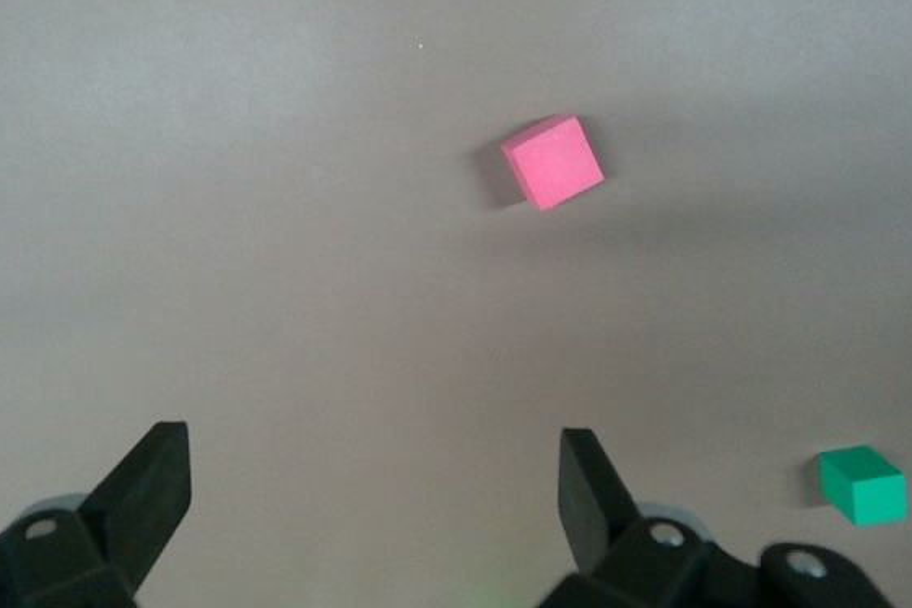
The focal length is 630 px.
**What two moves in the plane normal to the approach direction would put the TCP in line with the red cube located at (x=551, y=165)? Answer in cm. A rough figure will do. Answer in a sentence.**
That's 12 cm to the right and 8 cm up.

**How far ahead of your fingertips is the red cube located at (x=551, y=165), counting only the way the gripper faces? Answer in cm. A rough figure will do. Tell me briefly.**
36 cm along the approach axis.

